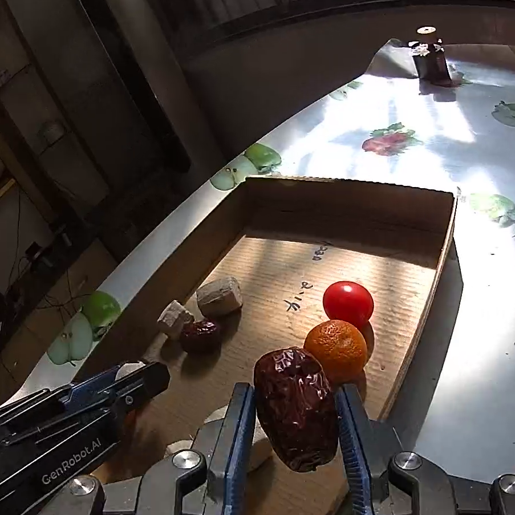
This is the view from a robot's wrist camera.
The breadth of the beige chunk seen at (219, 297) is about 3.3 cm.
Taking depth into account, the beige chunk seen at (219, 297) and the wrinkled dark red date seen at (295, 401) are 15.1 cm apart.
